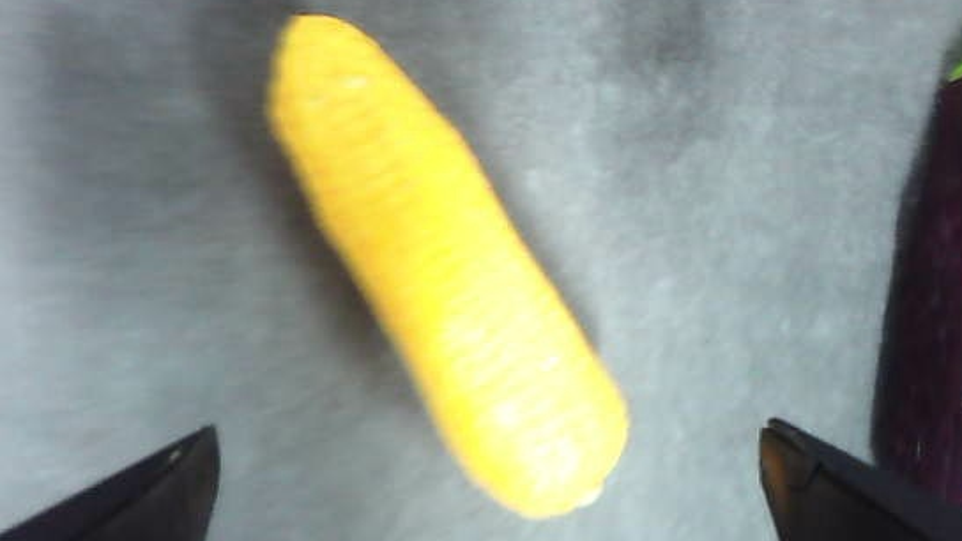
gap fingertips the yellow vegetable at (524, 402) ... 2.5in
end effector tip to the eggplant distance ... 6.7in
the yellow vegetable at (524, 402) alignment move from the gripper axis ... right by 0.3in, then down by 0.9in
